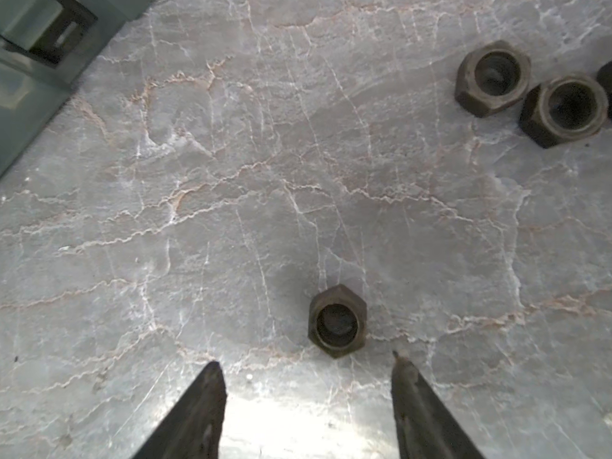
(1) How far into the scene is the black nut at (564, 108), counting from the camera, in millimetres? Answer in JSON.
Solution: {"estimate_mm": 111}
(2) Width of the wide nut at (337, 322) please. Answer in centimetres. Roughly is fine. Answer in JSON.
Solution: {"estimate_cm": 2}
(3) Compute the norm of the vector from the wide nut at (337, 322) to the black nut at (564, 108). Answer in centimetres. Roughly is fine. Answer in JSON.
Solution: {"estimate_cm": 11}
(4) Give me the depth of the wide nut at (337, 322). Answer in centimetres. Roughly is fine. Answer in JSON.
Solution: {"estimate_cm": 12}
